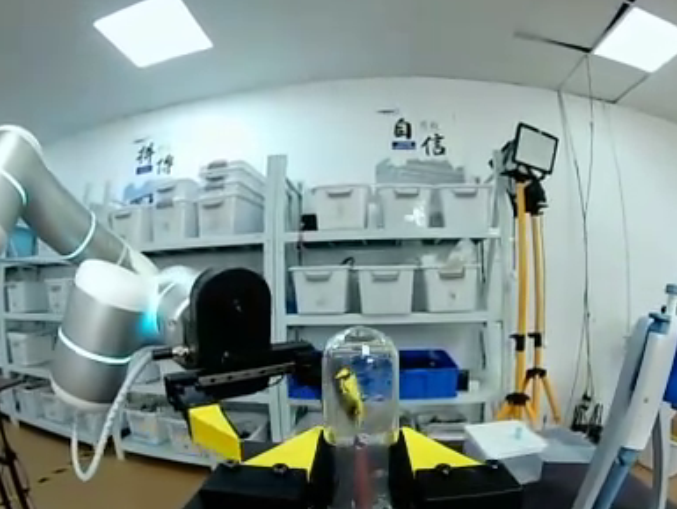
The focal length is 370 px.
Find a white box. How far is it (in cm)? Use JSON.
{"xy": [385, 282], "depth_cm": 174.5}
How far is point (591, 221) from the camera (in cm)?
231.4
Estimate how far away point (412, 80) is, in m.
2.37
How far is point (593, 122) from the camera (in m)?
2.32
